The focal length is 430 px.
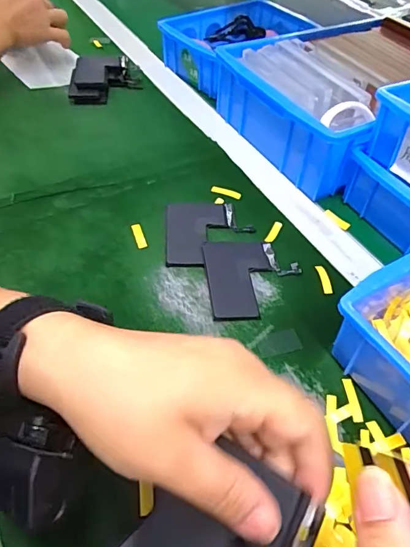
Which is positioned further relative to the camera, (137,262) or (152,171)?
(152,171)

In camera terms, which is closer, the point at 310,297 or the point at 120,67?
the point at 310,297

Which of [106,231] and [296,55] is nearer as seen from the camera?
[106,231]

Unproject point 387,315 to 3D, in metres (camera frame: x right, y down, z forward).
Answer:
(0.134, 0.030, 0.321)

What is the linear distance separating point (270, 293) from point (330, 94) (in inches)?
9.14

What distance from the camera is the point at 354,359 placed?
0.287 meters

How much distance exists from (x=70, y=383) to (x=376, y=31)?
596 mm

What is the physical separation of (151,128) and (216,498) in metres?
0.424

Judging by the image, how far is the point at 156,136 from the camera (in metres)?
0.491

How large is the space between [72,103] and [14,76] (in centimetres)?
11.6

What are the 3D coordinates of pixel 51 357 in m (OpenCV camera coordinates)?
(-0.065, 0.035, 0.184)

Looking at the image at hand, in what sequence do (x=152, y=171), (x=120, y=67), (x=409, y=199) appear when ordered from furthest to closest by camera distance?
1. (x=120, y=67)
2. (x=152, y=171)
3. (x=409, y=199)

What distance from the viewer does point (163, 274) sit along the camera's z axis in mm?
361

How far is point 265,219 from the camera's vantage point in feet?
1.332

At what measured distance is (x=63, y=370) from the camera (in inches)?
7.06

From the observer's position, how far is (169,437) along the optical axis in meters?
0.166

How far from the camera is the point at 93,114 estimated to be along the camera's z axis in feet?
1.711

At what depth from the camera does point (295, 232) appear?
40.1 centimetres

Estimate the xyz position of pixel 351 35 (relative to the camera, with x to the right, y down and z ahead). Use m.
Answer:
(0.192, -0.310, 0.537)

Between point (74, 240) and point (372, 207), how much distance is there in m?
0.279

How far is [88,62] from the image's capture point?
0.553 meters

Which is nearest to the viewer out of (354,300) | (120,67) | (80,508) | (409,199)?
(80,508)

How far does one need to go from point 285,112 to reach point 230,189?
92mm
